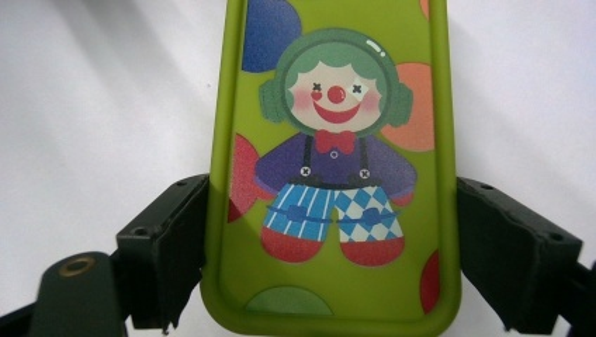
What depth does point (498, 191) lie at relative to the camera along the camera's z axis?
76 mm

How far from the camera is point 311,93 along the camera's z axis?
3.41 inches

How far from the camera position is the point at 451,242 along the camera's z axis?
77mm

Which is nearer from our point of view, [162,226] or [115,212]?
[162,226]

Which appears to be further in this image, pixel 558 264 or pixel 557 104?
pixel 557 104

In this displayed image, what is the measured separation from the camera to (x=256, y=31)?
9.1 cm

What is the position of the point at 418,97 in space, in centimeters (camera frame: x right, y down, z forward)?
(3.4, -2.0, 8.5)

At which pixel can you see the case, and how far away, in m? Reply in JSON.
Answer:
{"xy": [333, 176], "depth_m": 0.082}

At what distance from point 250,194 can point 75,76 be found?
0.14 m

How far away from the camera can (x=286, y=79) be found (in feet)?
0.29

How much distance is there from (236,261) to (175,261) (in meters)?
0.02

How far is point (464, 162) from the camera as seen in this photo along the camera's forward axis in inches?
5.26

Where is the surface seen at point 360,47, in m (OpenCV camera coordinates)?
(0.018, -0.035, 0.089)

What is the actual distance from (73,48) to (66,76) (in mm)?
18

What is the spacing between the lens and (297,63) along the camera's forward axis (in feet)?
0.29

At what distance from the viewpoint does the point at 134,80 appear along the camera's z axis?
0.521ft

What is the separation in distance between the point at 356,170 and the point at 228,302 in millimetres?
47

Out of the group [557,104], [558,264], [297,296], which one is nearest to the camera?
[558,264]
